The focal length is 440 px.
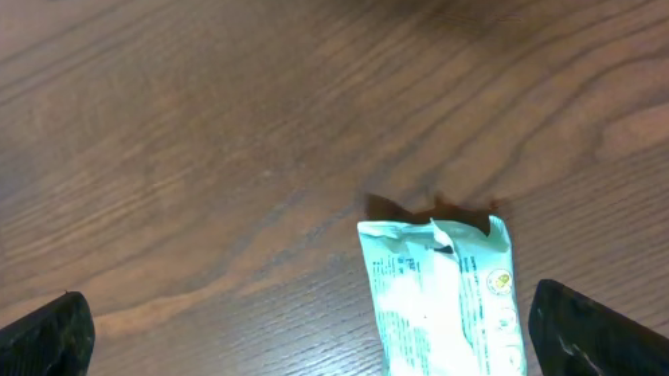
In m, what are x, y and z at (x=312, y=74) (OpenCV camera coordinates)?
(-0.014, -0.069, 0.263)

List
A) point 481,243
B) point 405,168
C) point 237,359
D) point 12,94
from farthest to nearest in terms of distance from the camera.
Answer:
1. point 12,94
2. point 237,359
3. point 405,168
4. point 481,243

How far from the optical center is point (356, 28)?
0.258 m

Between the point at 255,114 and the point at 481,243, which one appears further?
the point at 255,114

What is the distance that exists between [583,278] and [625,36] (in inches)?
5.00

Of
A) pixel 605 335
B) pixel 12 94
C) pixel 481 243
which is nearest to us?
pixel 605 335

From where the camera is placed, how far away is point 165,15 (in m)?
0.281

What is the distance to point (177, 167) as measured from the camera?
281 millimetres

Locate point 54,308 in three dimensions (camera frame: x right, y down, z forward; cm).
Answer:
(-5.4, 2.3, 8.1)

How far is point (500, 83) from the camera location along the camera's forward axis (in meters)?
0.243

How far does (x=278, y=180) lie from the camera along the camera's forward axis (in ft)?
0.881

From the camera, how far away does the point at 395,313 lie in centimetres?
23.5

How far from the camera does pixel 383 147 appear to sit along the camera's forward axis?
25.6cm

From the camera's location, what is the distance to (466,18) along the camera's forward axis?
0.807 feet

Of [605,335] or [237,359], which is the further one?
[237,359]

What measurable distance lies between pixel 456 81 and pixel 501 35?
34 millimetres

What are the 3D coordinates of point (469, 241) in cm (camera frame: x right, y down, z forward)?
(6.8, 2.7, 22.7)

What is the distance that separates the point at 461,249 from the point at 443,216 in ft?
0.094

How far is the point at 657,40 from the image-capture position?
229 mm

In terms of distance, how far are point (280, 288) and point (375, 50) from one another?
0.154 m

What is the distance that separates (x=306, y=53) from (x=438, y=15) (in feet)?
0.260

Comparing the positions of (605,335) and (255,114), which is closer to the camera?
(605,335)

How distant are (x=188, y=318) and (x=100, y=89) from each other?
0.559 ft
